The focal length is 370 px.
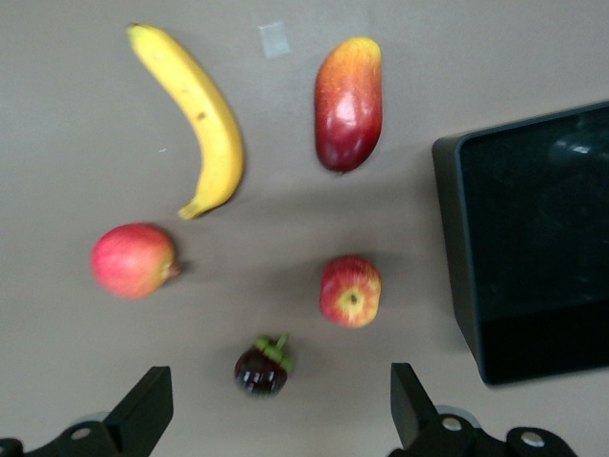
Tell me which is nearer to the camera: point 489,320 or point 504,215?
point 504,215

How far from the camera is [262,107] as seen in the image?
14.95 inches

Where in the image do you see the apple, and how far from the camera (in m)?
(349, 291), 0.369 m

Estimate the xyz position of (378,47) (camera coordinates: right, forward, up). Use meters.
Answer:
(0.066, 0.330, 0.161)

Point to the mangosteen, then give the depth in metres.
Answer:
(261, 369), 0.411 metres

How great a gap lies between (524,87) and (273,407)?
0.470 metres

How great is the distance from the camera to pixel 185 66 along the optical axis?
343 mm

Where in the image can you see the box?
[456,248]

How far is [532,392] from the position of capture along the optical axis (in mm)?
466

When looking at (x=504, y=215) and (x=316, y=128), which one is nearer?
(x=316, y=128)

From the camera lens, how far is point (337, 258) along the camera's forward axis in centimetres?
41.1

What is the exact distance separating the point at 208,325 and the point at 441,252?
290 mm

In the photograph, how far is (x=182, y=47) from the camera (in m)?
0.366

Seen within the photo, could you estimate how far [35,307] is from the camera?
45.6 centimetres

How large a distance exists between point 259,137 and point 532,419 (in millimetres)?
495

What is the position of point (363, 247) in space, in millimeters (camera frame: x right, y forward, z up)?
(66, 418, -21)

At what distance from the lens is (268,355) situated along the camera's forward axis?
1.379ft

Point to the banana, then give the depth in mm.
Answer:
[195, 118], 354 mm

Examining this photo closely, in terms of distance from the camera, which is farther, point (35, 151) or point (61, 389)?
point (61, 389)

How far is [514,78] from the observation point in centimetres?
36.2

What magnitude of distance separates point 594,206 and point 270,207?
348 millimetres
